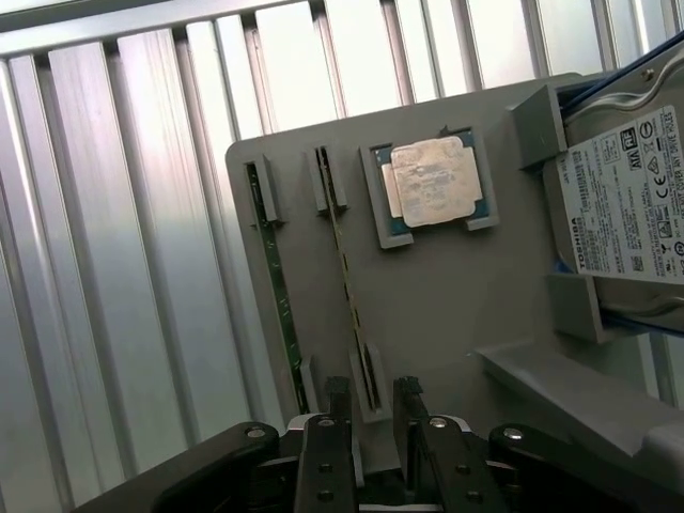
In this photo, does the ram at (344,268) lie less than 6 inches from the point the shot was taken from?
Answer: No
Given the point at (46,212) and the Toshiba hard drive at (631,192), return the one farther from the camera.
Answer: The point at (46,212)
What's the camera depth reading for the parts tray at (449,310) in inches?
Answer: About 9.2 inches
I want to know how far the processor at (433,187) is from the camera. [inches]
Answer: About 8.7 inches
Could you estimate how far the point at (148,50) is from the camera in inches?
Answer: About 9.4 inches
How far is the point at (300,226) from where the picture was taken in inches?
Answer: About 9.1 inches
Depth reading at the point at (227,283) in inches?
Answer: About 9.5 inches
